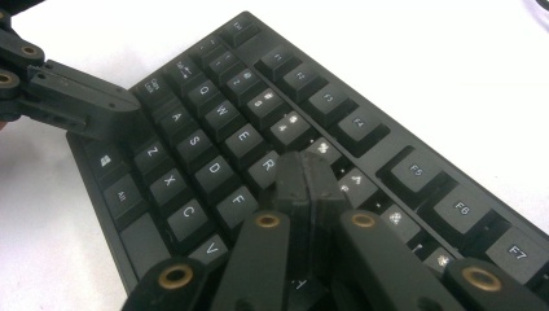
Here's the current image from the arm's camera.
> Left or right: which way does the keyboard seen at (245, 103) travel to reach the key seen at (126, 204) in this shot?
left
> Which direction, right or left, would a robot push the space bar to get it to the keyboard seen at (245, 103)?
right
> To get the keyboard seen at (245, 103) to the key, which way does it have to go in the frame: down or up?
down
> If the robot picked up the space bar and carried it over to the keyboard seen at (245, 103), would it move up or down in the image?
up
